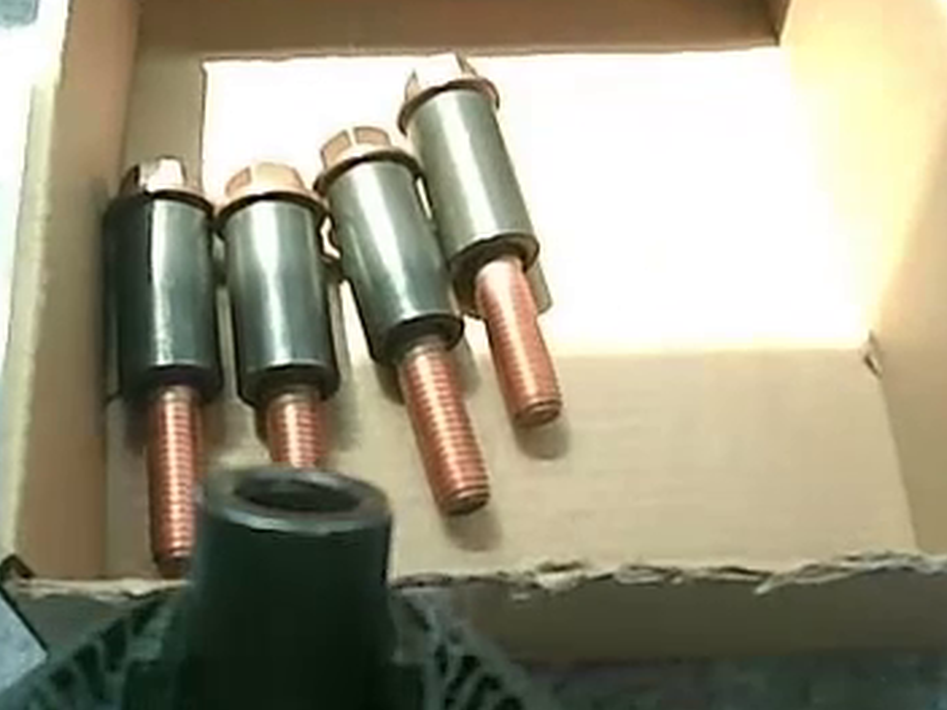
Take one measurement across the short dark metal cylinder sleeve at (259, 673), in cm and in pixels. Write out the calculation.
Physical size ≈ 2.0 cm
Opposite edges: (182, 673), (379, 673)
Size in pixels = 379 − 182 = 197 px
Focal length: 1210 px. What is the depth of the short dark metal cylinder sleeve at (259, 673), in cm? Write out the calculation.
Depth = focal length × physical size ÷ size in pixels = 1210 × 2.0 ÷ 197 = 12.3 cm
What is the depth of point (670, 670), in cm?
19.7
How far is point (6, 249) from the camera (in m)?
0.23
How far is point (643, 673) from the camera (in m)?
0.20
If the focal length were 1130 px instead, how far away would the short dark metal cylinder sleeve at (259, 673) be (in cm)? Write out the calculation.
Depth = focal length × physical size ÷ size in pixels = 1130 × 2.0 ÷ 197 = 11.5 cm
